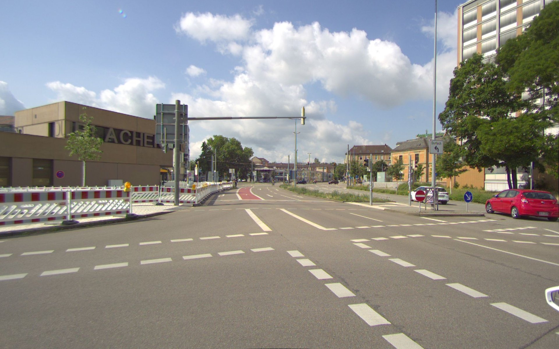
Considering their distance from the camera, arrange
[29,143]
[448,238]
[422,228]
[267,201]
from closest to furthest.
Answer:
[448,238]
[422,228]
[267,201]
[29,143]

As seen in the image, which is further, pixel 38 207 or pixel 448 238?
pixel 38 207

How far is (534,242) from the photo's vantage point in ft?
25.3

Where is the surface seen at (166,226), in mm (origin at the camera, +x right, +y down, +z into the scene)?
(-3579, 1499, 8880)

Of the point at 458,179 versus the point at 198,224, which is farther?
the point at 458,179

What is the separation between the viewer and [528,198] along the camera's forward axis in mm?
13630

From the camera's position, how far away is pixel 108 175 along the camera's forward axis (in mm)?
26729

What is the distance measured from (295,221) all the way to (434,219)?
20.9 ft

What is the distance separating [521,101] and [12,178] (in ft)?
151

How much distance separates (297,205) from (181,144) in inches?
896

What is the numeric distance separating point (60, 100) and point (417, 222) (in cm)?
2743

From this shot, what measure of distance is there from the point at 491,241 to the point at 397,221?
3.78 meters

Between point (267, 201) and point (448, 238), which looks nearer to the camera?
point (448, 238)

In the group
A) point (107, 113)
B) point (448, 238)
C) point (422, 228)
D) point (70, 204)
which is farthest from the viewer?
point (107, 113)

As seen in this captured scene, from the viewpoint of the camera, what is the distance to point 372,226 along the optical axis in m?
9.35

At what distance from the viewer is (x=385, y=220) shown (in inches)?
443

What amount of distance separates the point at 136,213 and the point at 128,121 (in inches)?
800

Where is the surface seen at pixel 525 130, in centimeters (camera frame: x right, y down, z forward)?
(2326, -426, 2734)

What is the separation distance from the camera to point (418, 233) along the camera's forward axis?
8.36 metres

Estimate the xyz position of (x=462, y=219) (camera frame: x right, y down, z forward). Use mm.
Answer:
(7785, 1784, 12312)

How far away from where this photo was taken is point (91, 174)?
2544cm

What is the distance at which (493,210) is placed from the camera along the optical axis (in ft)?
54.9

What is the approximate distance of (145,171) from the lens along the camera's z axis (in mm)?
30174
